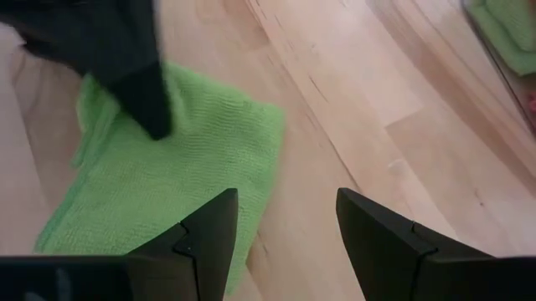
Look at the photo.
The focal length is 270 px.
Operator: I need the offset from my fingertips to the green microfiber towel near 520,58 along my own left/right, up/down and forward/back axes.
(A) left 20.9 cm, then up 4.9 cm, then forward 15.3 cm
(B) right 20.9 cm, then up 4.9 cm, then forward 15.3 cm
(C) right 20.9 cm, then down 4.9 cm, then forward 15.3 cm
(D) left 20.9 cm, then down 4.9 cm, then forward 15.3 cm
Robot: (B)
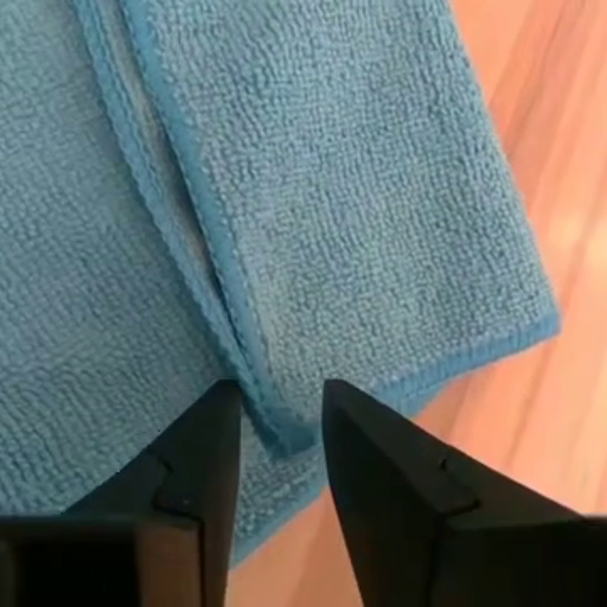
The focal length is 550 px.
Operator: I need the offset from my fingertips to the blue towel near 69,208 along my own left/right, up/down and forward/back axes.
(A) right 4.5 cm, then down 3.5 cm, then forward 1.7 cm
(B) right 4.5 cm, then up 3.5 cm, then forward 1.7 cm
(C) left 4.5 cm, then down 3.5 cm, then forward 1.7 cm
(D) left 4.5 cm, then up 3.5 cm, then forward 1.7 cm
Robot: (D)
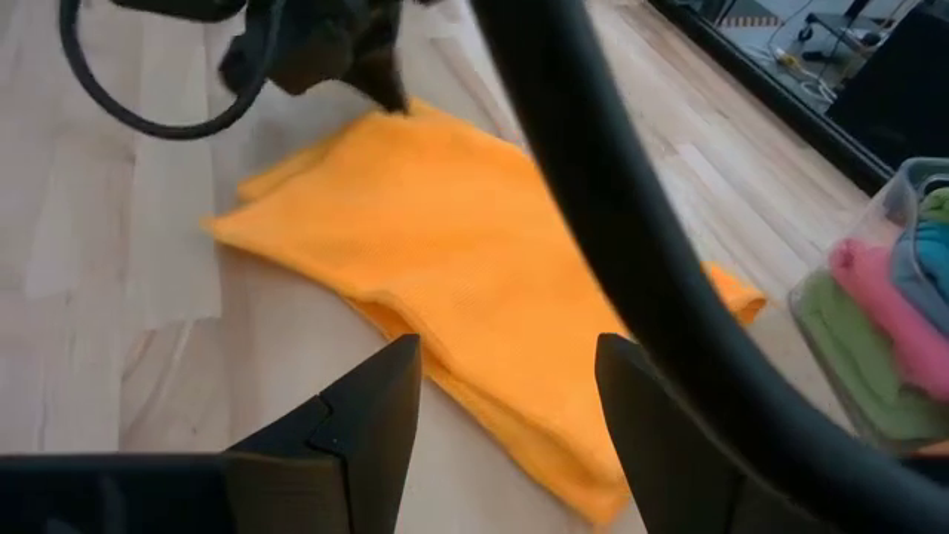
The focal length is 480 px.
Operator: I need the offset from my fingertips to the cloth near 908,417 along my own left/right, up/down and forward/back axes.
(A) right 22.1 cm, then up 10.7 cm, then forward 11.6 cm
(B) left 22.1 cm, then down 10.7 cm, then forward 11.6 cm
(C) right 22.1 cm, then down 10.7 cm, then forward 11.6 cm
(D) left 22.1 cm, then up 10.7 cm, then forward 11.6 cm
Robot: (C)
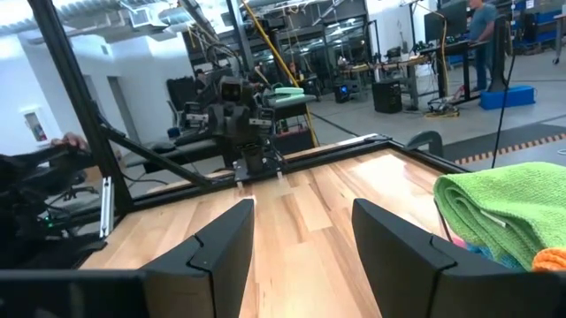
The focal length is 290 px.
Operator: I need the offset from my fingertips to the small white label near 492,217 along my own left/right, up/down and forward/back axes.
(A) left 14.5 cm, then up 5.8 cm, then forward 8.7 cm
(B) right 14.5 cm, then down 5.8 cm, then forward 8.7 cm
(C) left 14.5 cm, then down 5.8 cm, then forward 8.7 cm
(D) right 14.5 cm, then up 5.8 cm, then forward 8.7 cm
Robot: (B)
